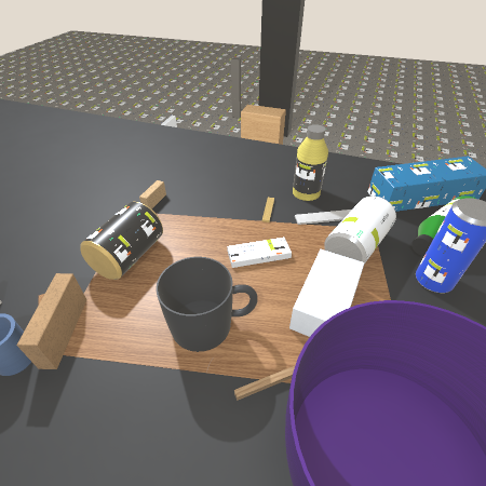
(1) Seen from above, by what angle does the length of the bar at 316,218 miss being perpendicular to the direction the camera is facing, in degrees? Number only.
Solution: 8
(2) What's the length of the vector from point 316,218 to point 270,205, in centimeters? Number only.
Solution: 8.9
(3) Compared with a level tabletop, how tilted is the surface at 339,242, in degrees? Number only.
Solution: 89
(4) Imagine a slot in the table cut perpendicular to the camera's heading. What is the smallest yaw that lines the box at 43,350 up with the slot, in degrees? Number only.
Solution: 89
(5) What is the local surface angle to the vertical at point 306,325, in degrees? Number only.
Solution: 0
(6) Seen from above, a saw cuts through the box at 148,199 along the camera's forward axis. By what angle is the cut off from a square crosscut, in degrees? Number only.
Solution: 67
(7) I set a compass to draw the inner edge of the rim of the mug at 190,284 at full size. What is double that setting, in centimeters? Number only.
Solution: 8.6
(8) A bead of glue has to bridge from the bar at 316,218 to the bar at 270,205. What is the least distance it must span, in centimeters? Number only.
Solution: 4.2
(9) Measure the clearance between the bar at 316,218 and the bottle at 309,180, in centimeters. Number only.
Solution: 4.3
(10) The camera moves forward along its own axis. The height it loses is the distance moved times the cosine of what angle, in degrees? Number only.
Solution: 47
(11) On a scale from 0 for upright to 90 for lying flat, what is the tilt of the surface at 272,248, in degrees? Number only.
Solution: 89
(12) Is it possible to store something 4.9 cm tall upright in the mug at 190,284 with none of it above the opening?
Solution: yes
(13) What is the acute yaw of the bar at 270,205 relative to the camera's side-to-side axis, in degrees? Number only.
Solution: 79
